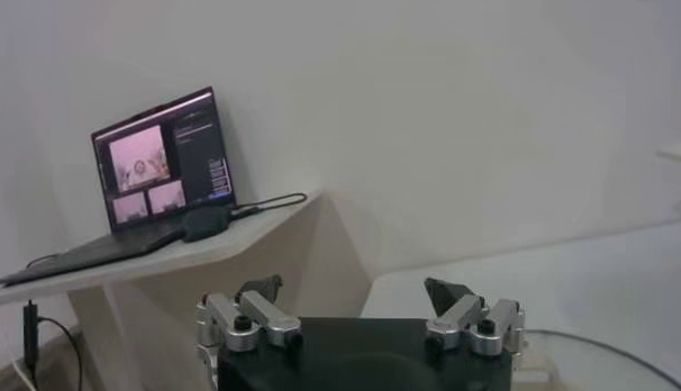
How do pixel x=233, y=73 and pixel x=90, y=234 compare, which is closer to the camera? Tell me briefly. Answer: Pixel x=233, y=73 is closest.
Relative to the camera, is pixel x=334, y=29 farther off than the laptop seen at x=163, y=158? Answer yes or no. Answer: no
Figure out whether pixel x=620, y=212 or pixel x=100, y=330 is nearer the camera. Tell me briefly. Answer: Pixel x=620, y=212, I think.
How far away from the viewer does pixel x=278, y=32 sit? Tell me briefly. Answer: It's about 709 millimeters away.
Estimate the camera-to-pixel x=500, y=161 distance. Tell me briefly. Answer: Roughly 646 millimeters from the viewpoint.
